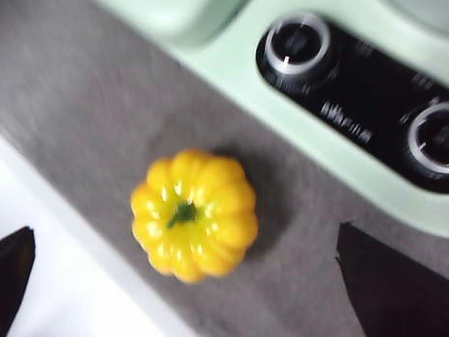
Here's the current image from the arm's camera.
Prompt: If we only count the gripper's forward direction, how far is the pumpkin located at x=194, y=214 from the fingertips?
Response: 0.127 m

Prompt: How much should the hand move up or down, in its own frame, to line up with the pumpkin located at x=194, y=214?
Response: down 0.070 m

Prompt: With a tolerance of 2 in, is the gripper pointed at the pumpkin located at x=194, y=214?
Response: no

